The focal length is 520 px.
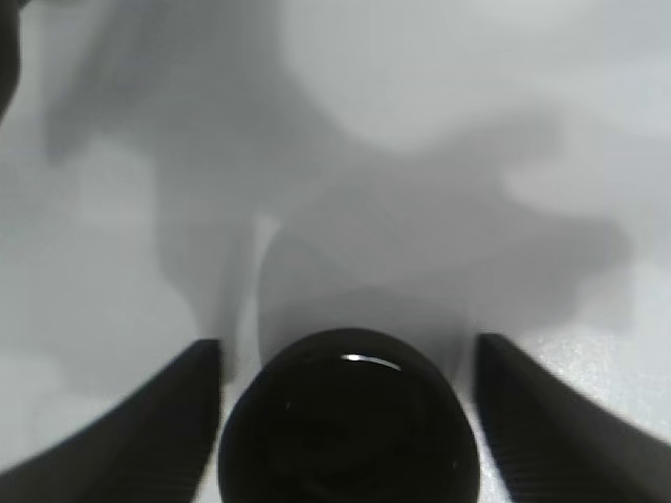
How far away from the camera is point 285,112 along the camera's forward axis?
0.452ft

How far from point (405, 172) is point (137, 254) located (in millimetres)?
75

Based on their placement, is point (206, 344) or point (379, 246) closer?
point (206, 344)

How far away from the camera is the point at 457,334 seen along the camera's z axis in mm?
143

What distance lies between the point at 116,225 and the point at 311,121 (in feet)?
0.193

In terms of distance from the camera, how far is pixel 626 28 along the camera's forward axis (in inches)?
5.41

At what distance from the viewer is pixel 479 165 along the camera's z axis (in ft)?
0.456

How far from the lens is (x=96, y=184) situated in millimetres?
140

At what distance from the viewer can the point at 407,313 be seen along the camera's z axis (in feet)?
0.467

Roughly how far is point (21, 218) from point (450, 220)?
0.374 feet

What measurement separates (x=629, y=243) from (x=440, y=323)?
0.180 ft

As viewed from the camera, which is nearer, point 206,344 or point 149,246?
point 206,344

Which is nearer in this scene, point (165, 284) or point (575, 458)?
point (575, 458)

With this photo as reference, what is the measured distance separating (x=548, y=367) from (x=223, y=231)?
0.315 ft

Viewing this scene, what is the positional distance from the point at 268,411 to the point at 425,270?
2.12 inches

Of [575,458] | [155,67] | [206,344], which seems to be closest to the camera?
[575,458]

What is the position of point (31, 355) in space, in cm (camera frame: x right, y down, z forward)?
(-8.2, 3.3, 14.4)

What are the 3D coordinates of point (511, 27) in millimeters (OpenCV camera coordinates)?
(45, -53, 136)

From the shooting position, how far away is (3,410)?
0.145 meters

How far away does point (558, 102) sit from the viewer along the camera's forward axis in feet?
0.454

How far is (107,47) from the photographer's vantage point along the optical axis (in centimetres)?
13.7

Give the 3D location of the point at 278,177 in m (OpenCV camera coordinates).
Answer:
(-0.015, -0.015, 0.139)

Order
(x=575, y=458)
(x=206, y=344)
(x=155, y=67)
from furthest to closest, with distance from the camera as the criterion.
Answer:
(x=155, y=67) → (x=206, y=344) → (x=575, y=458)
